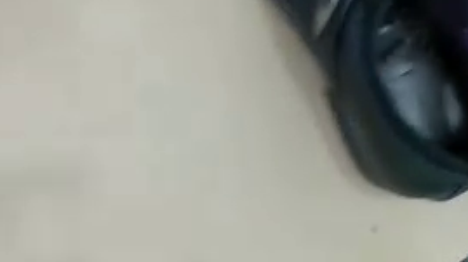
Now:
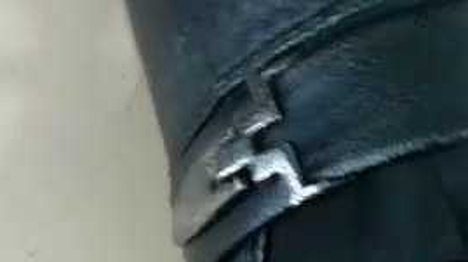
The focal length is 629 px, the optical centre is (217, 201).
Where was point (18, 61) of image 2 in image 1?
[207, 32]
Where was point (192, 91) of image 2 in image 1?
out of view
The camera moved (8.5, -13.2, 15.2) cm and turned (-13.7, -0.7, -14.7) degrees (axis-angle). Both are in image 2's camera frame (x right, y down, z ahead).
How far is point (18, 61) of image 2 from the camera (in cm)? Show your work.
Match in image 1: (207, 32)
Lens distortion: too large to triangulate
Depth by eye ≈ 15.7 cm
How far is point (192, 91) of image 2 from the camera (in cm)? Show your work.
Match in image 1: out of view, so can't triangulate
Depth by eye ≈ 11.2 cm
